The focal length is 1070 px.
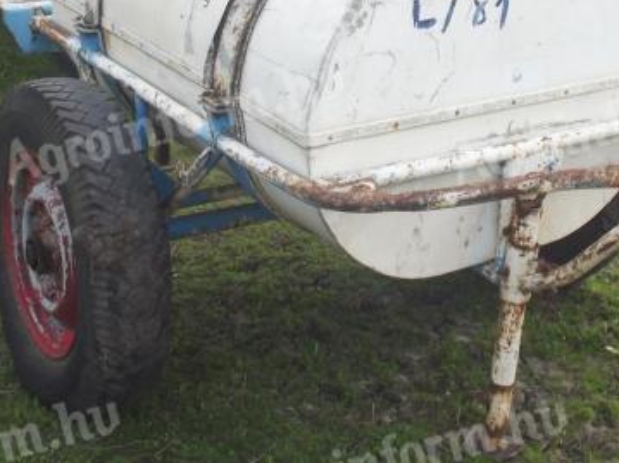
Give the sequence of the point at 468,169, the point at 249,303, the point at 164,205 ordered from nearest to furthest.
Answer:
the point at 468,169 < the point at 164,205 < the point at 249,303

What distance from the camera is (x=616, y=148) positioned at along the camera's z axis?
293 centimetres

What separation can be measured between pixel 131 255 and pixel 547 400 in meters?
1.33

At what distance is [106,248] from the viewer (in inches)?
110

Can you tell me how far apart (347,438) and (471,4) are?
4.23 ft

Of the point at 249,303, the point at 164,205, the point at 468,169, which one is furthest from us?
the point at 249,303

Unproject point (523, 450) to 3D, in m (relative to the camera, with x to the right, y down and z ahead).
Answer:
(0.60, 0.61, 3.02)

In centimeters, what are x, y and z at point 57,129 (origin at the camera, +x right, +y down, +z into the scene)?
(-69, -28, 300)

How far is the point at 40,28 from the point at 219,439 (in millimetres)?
1694

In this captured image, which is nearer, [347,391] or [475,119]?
[475,119]

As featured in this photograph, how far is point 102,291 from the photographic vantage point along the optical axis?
2.82m

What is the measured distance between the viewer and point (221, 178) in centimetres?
448

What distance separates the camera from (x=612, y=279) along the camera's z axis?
3.90 meters

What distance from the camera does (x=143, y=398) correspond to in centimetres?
324

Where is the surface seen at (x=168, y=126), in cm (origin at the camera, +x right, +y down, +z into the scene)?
(-43, -32, 331)

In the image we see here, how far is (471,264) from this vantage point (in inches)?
112

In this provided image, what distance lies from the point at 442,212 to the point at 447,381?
82cm

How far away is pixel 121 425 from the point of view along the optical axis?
3.14 meters

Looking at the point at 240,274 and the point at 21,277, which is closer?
the point at 21,277

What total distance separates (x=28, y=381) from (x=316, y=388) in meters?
0.84

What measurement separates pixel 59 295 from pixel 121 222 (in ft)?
1.70

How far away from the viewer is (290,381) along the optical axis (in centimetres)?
335
